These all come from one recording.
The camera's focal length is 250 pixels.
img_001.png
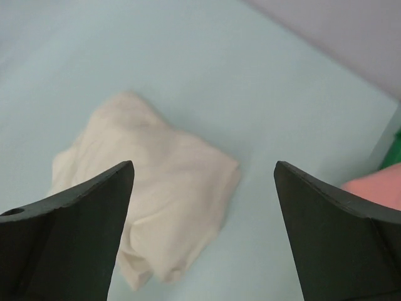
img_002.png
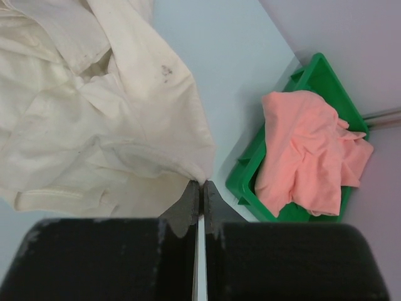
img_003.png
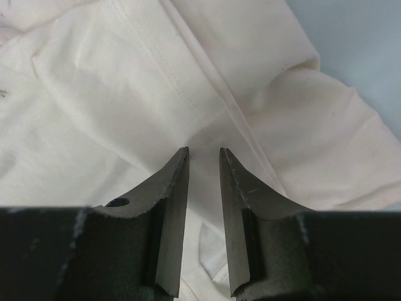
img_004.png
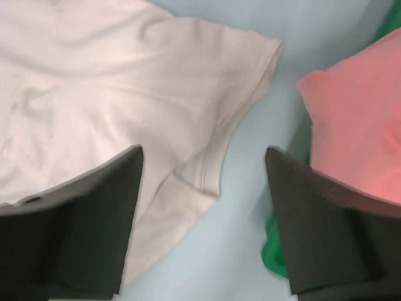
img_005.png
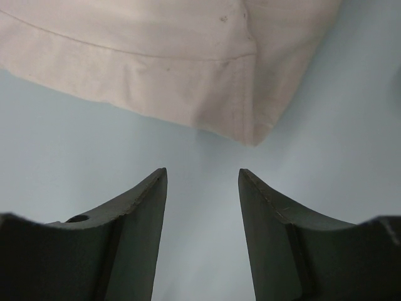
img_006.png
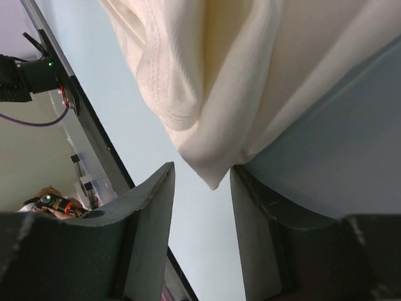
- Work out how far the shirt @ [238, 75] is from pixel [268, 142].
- About 0.038 m apart.
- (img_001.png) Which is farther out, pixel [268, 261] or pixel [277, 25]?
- The more distant is pixel [277, 25].
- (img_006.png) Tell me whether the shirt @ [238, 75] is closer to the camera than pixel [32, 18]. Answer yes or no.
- yes
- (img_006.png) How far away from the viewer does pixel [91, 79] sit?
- It's 0.379 m away.
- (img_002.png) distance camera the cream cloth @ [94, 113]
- The depth is 0.291 m.
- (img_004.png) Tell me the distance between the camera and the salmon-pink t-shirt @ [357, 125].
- 0.232 m from the camera.
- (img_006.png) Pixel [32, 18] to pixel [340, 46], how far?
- roughly 0.724 m
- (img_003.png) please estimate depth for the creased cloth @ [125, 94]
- Depth: 0.166 m.
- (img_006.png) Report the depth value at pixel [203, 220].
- 0.234 m from the camera.
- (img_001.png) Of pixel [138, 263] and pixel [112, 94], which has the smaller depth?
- Pixel [138, 263], by the look of it.
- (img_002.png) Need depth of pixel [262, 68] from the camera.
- The depth is 0.481 m.
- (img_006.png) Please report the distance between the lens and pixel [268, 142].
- 0.119 m.
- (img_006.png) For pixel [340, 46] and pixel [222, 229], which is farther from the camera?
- That would be pixel [222, 229].
